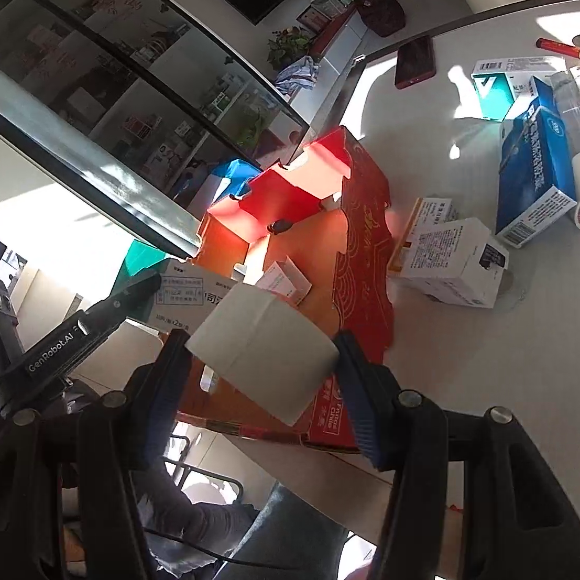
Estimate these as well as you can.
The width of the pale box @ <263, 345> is 3.0 cm.
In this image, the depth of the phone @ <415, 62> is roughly 42.6 cm.
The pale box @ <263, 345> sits 9.1 cm from the camera.
